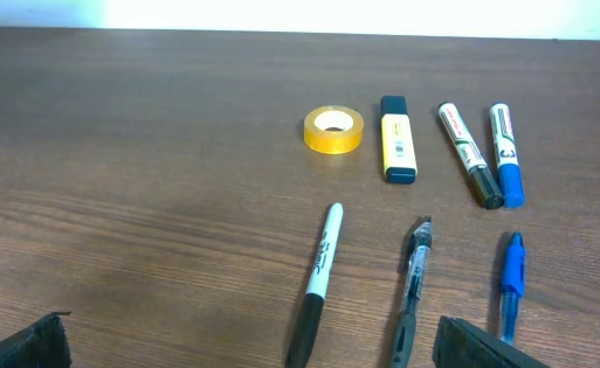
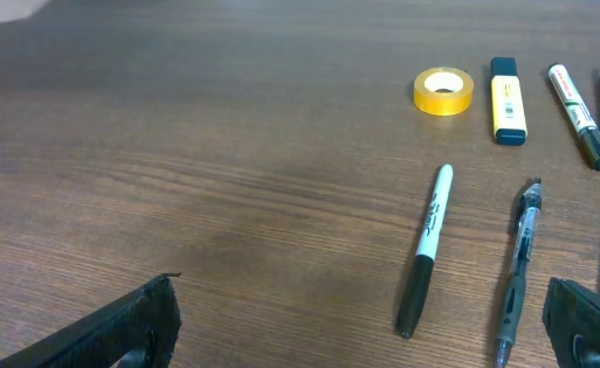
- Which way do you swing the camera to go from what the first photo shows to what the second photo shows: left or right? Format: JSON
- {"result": "left"}
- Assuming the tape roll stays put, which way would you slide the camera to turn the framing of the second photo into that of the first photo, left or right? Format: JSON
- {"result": "right"}
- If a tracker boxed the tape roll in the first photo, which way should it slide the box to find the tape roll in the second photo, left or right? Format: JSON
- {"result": "right"}
